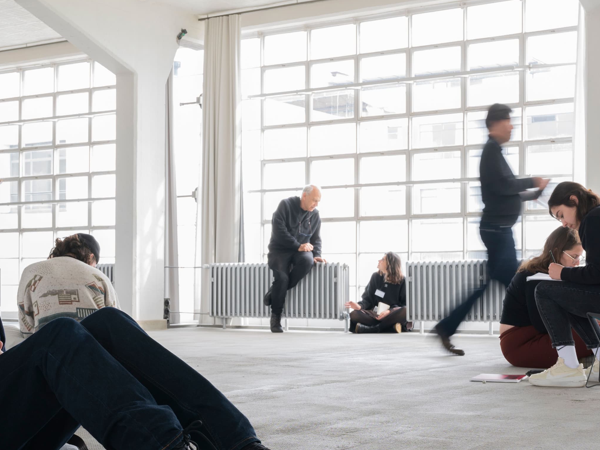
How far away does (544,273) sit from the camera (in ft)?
17.1

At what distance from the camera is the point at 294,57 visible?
13288 mm

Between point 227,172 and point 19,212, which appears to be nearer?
point 227,172

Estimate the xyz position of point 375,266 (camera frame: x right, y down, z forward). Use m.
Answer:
(0.99, 0.55, 12.57)

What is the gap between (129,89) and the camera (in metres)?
12.6

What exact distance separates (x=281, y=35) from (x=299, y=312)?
393 centimetres

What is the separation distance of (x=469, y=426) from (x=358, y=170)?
366 inches

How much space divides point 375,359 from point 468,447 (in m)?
3.76

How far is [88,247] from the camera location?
13.5 ft

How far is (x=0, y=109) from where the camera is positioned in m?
16.0

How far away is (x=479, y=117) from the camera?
38.8 feet

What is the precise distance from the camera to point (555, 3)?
1140 centimetres

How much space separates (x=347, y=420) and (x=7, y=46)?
13163 millimetres

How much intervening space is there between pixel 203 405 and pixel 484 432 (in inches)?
58.9

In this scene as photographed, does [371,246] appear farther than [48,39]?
No

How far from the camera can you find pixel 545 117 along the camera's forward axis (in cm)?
1140

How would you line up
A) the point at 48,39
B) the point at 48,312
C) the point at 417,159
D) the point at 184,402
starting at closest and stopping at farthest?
1. the point at 184,402
2. the point at 48,312
3. the point at 417,159
4. the point at 48,39

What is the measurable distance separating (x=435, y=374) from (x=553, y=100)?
21.6 feet

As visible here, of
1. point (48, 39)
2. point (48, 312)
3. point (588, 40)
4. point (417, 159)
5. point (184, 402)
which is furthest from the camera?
point (48, 39)

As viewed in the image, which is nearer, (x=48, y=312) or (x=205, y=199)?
(x=48, y=312)

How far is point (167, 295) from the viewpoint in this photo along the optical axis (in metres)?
13.1

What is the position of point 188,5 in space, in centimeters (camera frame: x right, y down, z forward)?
(-149, -294, 1309)

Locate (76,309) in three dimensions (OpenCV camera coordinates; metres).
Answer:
(-0.88, 0.34, 3.81)
